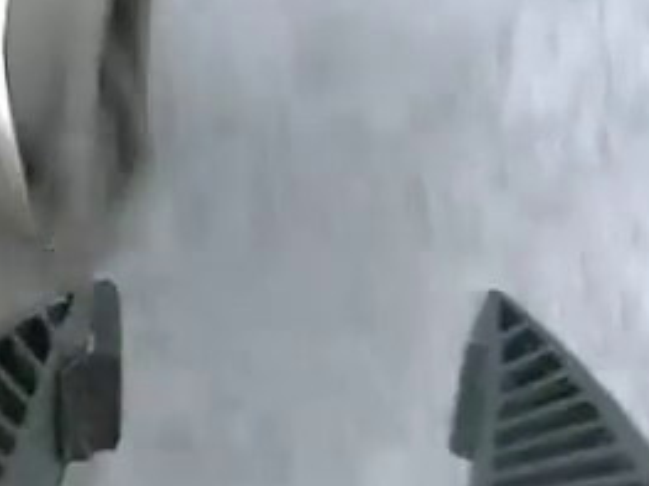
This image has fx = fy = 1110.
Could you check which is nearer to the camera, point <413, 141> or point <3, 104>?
Point <3, 104>
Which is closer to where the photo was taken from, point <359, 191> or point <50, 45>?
Point <50, 45>
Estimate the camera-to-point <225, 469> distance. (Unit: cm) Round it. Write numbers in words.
Twenty-two centimetres
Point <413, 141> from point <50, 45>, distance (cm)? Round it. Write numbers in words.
Eight centimetres
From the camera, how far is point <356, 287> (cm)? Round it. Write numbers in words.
Twenty-three centimetres
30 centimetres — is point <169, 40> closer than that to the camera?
Yes
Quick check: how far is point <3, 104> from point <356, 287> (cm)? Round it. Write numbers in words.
Eight centimetres
